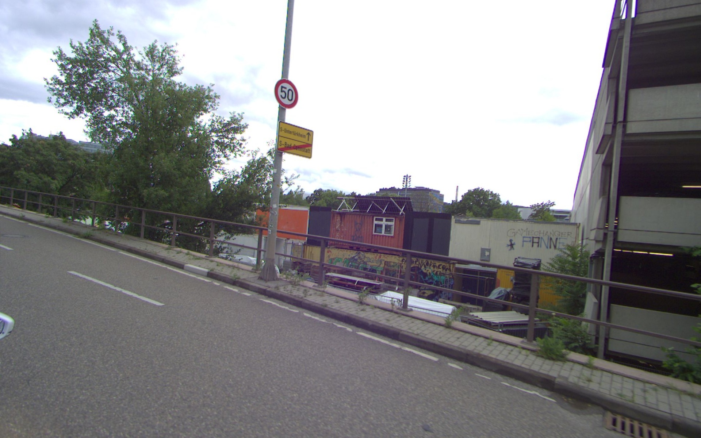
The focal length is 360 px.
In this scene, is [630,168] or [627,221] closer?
[627,221]

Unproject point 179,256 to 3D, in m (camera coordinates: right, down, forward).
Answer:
(-4.73, 0.72, 9.86)

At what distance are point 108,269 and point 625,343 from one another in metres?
12.9

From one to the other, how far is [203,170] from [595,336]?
1484 centimetres

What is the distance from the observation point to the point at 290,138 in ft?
24.9

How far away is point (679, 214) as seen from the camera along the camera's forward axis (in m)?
9.21

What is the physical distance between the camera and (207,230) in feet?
50.5

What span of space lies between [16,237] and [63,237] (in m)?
1.40

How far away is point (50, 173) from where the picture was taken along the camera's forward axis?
94.7ft

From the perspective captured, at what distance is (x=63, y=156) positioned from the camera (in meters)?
28.8

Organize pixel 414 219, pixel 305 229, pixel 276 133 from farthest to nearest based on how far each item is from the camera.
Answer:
1. pixel 305 229
2. pixel 414 219
3. pixel 276 133

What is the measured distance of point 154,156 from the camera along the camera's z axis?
45.7 ft

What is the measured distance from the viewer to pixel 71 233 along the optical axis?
13116mm

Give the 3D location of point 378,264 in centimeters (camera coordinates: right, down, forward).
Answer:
(183, 239, 2550)

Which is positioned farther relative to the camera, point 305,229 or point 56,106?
point 305,229

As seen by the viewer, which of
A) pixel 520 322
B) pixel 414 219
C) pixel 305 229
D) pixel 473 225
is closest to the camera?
pixel 520 322

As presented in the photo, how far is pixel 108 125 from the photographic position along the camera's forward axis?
16.3m

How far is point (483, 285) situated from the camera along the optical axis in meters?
24.2

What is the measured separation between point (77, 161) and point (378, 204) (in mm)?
22347

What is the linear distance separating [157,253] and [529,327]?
12.4 metres

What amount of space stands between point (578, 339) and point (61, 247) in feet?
48.6

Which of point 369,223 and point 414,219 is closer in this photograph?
point 414,219

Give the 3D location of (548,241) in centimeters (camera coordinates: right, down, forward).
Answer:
(1107, 66, 2029)
